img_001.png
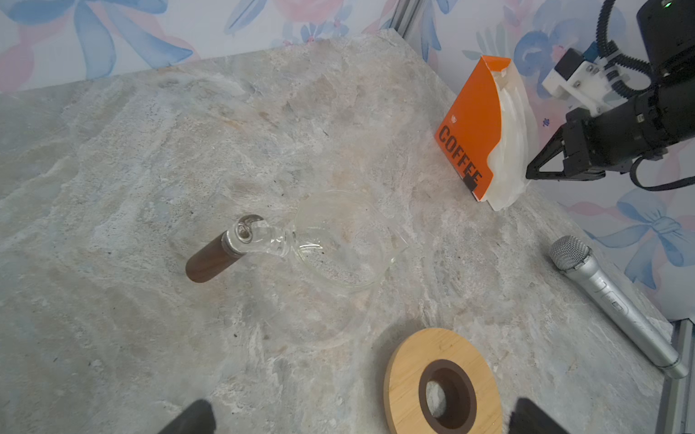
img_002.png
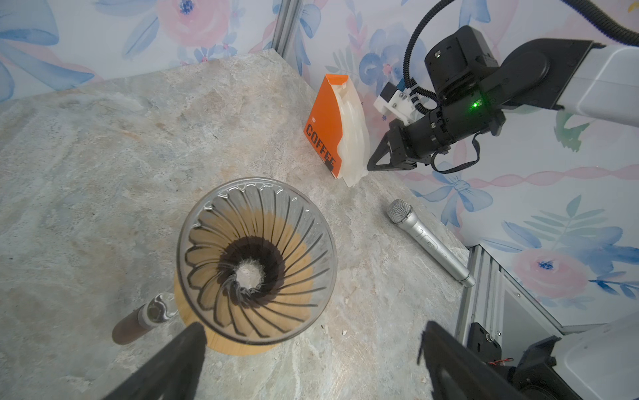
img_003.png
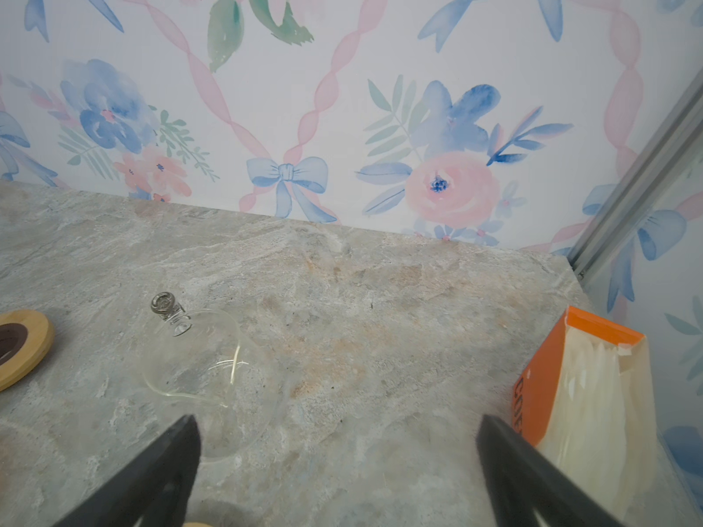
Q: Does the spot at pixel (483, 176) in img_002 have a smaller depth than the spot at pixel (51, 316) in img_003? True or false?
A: false
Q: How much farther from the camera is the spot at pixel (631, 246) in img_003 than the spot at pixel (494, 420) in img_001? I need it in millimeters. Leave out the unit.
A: 172
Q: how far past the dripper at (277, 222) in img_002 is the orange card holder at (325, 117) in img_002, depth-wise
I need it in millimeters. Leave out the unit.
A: 220
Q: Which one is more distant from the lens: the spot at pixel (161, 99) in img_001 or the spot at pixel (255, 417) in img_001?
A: spot at pixel (161, 99) in img_001
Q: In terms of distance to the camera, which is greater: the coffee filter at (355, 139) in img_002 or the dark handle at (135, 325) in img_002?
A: coffee filter
